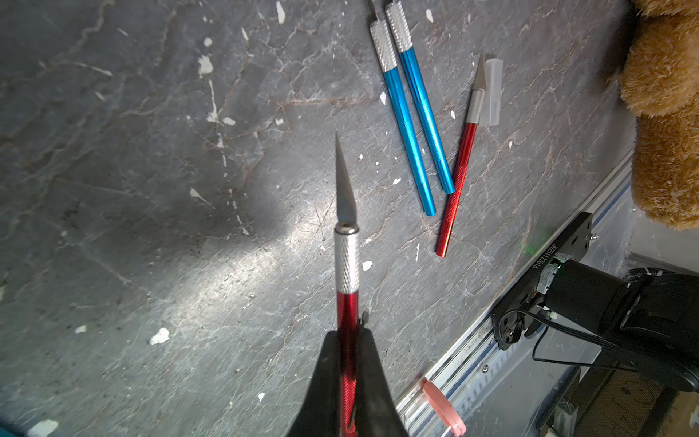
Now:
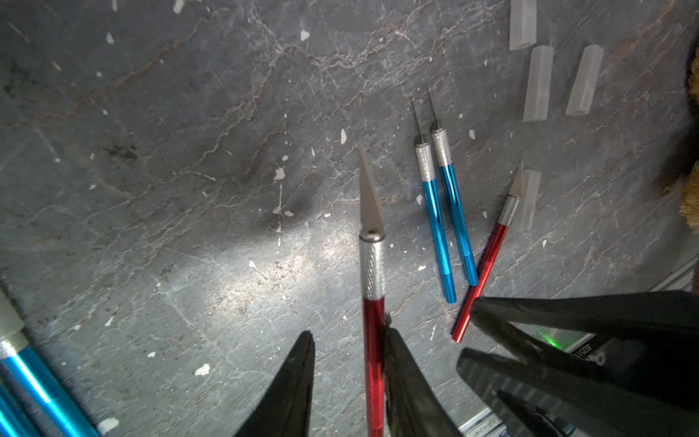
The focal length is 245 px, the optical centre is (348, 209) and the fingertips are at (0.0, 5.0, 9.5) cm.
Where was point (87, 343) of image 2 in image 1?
out of view
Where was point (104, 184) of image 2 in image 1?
out of view
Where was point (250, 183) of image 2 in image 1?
[166, 79]
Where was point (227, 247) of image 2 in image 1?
[154, 172]
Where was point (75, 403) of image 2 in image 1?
out of view
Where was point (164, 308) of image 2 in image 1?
[82, 265]
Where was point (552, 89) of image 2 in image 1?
out of view
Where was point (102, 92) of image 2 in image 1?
out of view
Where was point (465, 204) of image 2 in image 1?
[431, 103]
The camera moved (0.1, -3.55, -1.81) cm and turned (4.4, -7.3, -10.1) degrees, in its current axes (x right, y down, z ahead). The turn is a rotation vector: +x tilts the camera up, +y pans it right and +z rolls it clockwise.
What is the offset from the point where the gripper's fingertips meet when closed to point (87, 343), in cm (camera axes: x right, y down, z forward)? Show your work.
In image 1: out of view, so can't triangulate
Depth ≈ 11.4 cm
Right of the camera ≈ -12.2 cm
Down from the camera ≈ 5.9 cm
Offset = (right, down, depth) − fingertips = (-12.2, 5.9, 11.4) − (0.0, 5.0, 9.5) = (-12.2, 0.9, 1.9) cm
Between the fingers? no
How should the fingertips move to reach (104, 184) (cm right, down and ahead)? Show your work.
In image 1: out of view, so can't triangulate
Depth ≈ 10.0 cm
Right of the camera = (x − centre x) × depth / focal length = (104 − 348) × 10.0 / 245 = -10.0 cm
Down from the camera = (y − centre y) × depth / focal length = (184 − 209) × 10.0 / 245 = -1.0 cm
Offset = (right, down, depth) − fingertips = (-10.0, -1.0, 10.0) − (0.0, 5.0, 9.5) = (-10.0, -6.0, 0.5) cm
Between the fingers? no
